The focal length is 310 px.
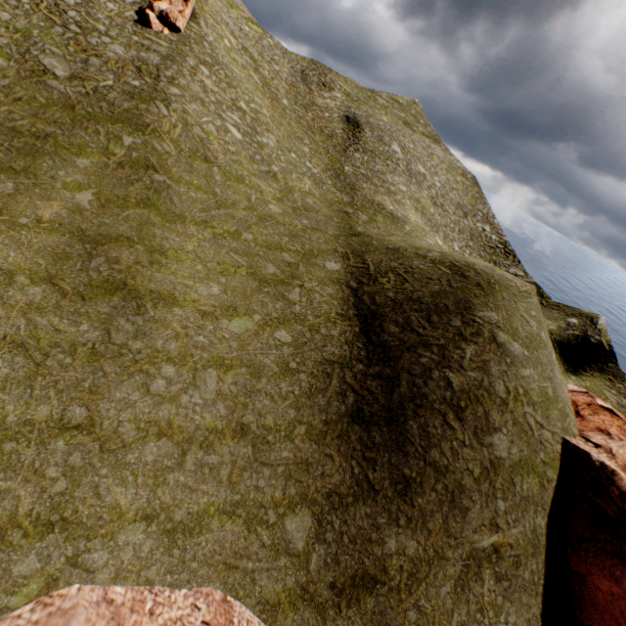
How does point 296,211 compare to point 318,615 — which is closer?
point 318,615

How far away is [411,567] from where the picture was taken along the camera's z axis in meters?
13.6

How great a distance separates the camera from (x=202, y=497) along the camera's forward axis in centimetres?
1293

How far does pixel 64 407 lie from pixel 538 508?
75.6 ft

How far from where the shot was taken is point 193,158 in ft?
72.5

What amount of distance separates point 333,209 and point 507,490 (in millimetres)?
24127

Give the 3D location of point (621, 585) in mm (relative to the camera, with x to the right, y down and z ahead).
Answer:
(15244, 13456, 15461)

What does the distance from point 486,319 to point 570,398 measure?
1129 centimetres

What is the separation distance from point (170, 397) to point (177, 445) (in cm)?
207

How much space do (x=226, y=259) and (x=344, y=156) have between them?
24335mm

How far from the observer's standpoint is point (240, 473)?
13836 mm

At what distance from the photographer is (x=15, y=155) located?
16.6 meters

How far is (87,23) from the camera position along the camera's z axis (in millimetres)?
23438

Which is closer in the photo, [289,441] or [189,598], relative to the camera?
[189,598]

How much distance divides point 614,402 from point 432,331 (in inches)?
968

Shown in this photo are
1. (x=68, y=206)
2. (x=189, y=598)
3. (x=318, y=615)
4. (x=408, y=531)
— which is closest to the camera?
(x=189, y=598)

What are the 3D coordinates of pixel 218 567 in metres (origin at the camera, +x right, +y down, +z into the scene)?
(-3.64, 9.84, 12.09)

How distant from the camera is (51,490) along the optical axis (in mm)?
10984

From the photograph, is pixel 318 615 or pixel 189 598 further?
pixel 318 615

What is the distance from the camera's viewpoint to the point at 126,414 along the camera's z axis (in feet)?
42.7

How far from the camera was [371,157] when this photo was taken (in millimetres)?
38188

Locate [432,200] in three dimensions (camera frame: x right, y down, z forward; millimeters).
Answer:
(15935, -15024, 41625)

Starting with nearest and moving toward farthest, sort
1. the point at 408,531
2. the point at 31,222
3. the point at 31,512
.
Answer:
the point at 31,512 → the point at 408,531 → the point at 31,222
